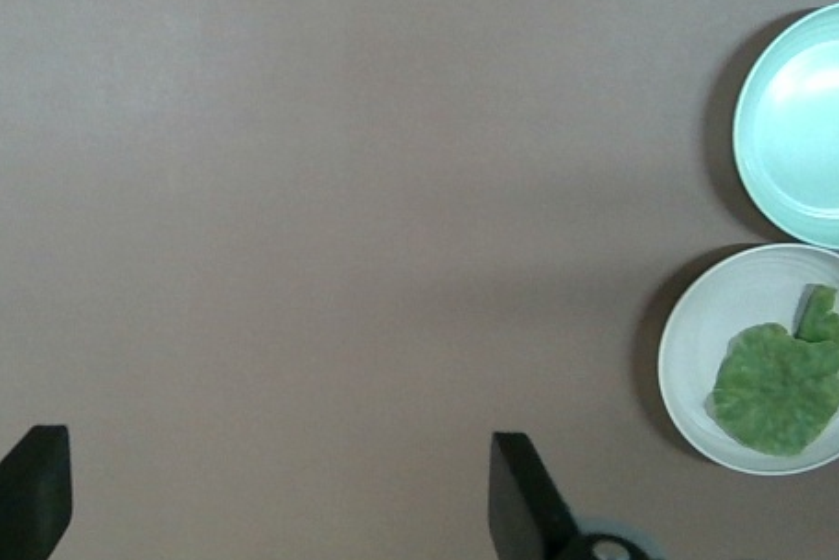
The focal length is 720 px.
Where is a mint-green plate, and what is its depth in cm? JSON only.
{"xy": [821, 120], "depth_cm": 57.6}
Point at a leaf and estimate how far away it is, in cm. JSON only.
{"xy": [775, 396], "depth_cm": 59.8}
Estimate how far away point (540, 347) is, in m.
0.610
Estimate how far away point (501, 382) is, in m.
0.615
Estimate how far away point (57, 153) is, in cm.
59.9
